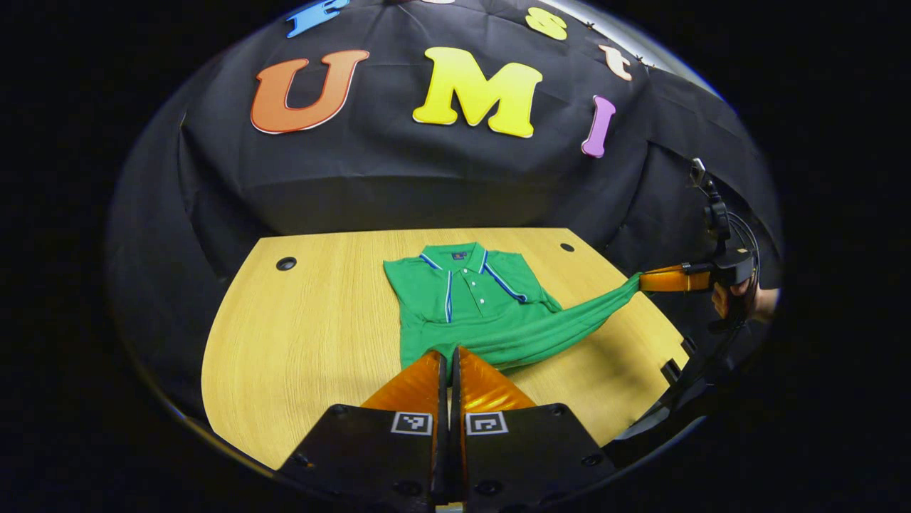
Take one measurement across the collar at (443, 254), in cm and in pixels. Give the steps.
Real span ≈ 14.8 cm
Edge pixels: (421, 253), (485, 258)
Span in pixels = √((485 - 421)² + (258 - 253)²) = 64 px
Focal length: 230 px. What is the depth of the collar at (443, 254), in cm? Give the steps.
Depth = focal length × real span / span in pixels = 230 × 14.8 / 64 = 53.2 cm
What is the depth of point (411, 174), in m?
0.506
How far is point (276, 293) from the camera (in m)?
0.348
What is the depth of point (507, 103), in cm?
43.1
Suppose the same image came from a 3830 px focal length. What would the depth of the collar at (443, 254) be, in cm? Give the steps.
Depth = focal length × real span / span in pixels = 3830 × 14.8 / 64 = 885.7 cm
